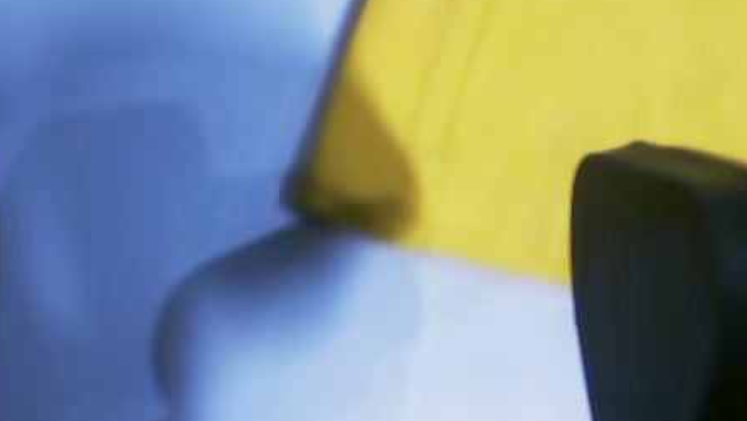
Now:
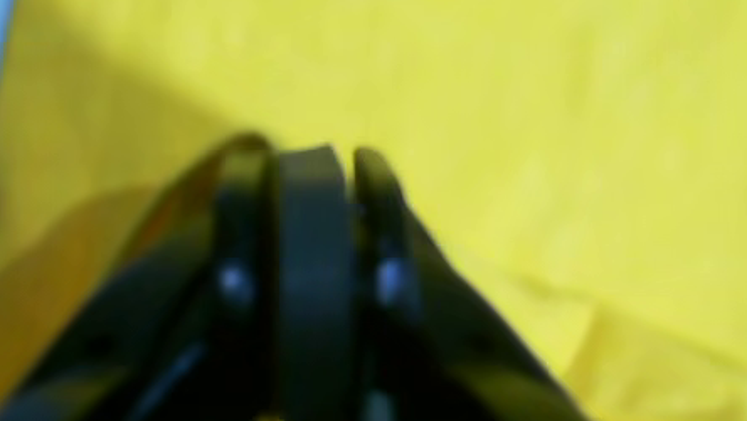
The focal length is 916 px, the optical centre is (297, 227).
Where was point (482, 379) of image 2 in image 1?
on the gripper
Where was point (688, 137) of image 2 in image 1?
out of view
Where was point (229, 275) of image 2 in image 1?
on the gripper
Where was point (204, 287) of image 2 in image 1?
on the gripper
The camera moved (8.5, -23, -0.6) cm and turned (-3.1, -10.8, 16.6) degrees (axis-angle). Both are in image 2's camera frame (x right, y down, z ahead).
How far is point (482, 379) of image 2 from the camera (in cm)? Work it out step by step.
In image 1: it moves with the camera, so can't triangulate
Estimated depth ≈ 7.8 cm
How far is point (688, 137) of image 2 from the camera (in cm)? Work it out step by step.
In image 1: out of view, so can't triangulate
Estimated depth ≈ 17.9 cm
